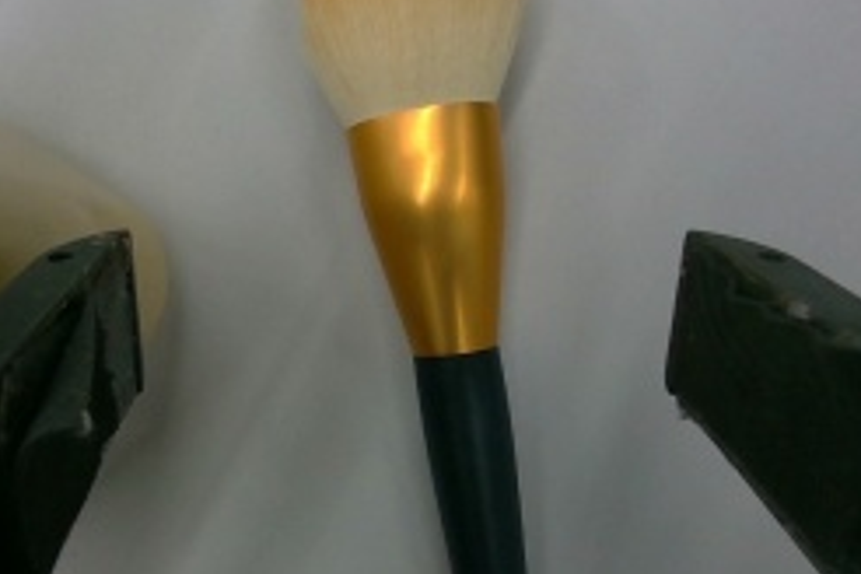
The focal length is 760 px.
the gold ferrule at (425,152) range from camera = 13.9 cm
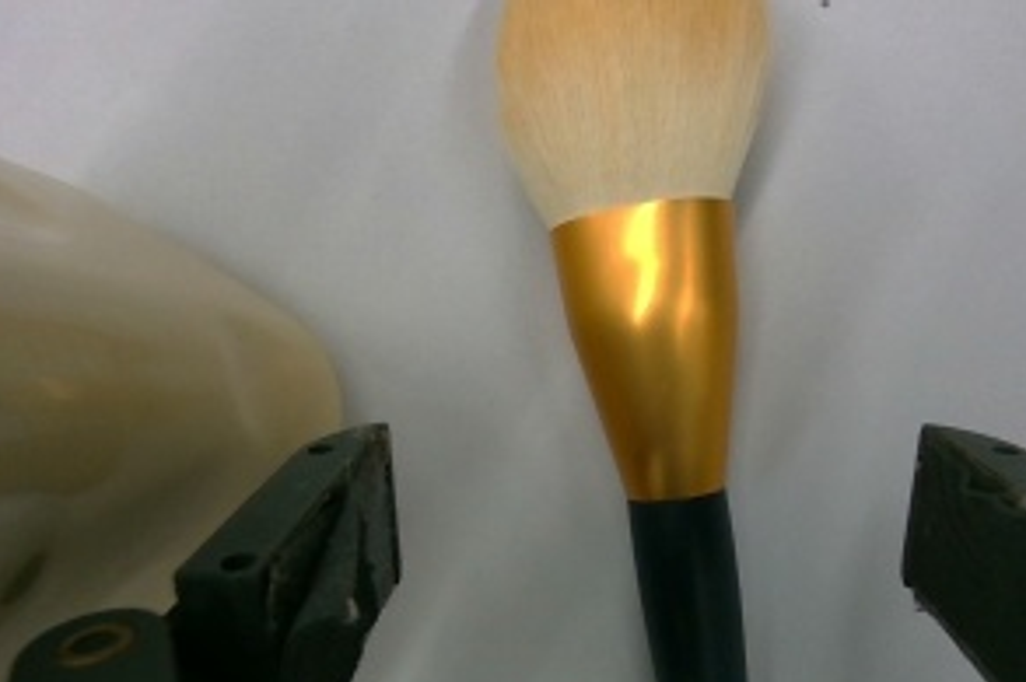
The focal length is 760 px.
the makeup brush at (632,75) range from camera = 10.9 cm
